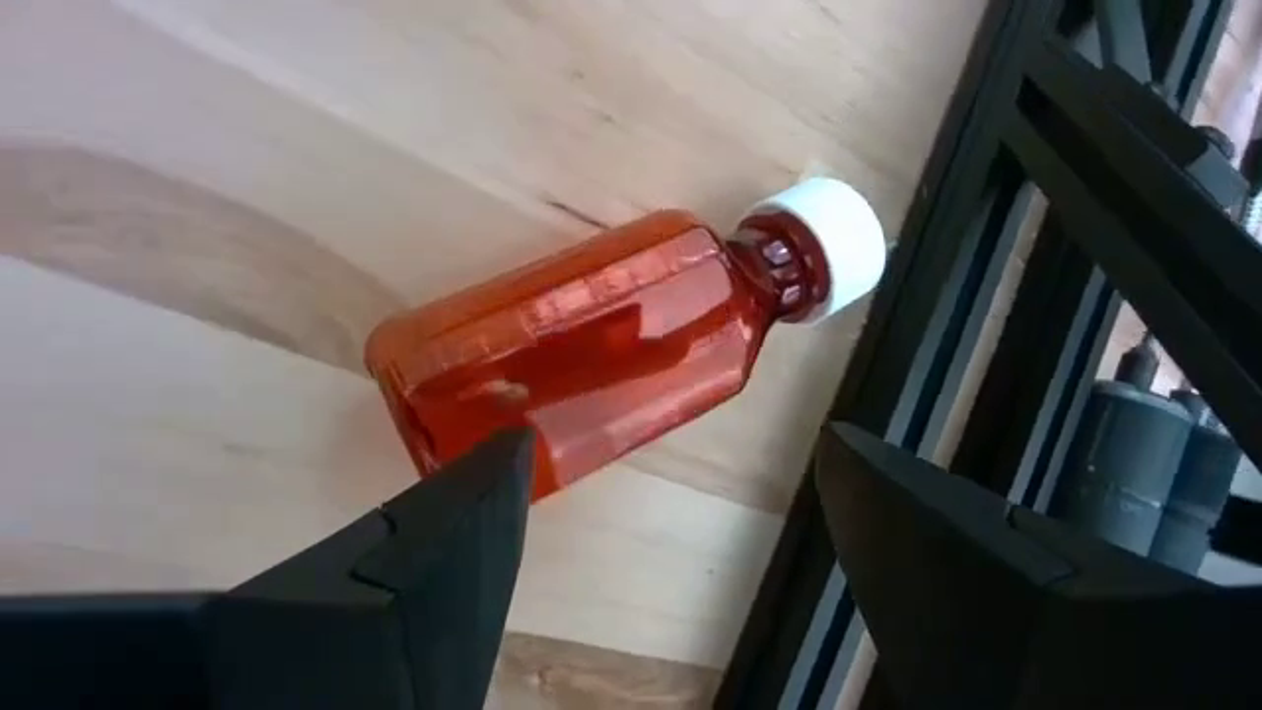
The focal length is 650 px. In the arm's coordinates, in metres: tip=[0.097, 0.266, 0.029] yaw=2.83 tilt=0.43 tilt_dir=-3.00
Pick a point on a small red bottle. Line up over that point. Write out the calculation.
Small red bottle: at (598, 346)
Where the gripper would land: (636, 425)
Offset right in the picture ~ -0.009 m
Offset up in the picture ~ 0.017 m
Picture right, in the arm's axes = (cos(yaw), sin(yaw)) = (cos(2.83), sin(2.83)) = (-0.952, 0.307)
Picture up, in the arm's axes = (-sin(yaw), cos(yaw)) = (-0.307, -0.952)
Move = offset right * picture right + offset up * picture up = -0.009 * (-0.952, 0.307) + 0.017 * (-0.307, -0.952) = (0.003, -0.019) m
Goal = tip + move = (0.097, 0.266) + (0.003, -0.019) = (0.100, 0.247) m
Length of the move = sqrt(0.003**2 + (-0.019)**2) = 0.019 m
Already lined up (within 0.02 m)? 0.019 < 0.02, so yes
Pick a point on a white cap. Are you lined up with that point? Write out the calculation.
White cap: at (821, 200)
Where the gripper would land: (636, 425)
Offset right in the picture ~ 0.047 m
Offset up in the picture ~ 0.046 m
Picture right, in the arm's axes = (cos(yaw), sin(yaw)) = (cos(2.83), sin(2.83)) = (-0.952, 0.307)
Picture up, in the arm's axes = (-sin(yaw), cos(yaw)) = (-0.307, -0.952)
Move = offset right * picture right + offset up * picture up = 0.047 * (-0.952, 0.307) + 0.046 * (-0.307, -0.952) = (-0.059, -0.029) m
Goal = tip + move = (0.097, 0.266) + (-0.059, -0.029) = (0.038, 0.237) m
Length of the move = sqrt((-0.059)**2 + (-0.029)**2) = 0.066 m
Lined up (within 0.02 m)? 0.066 >= 0.02, so no
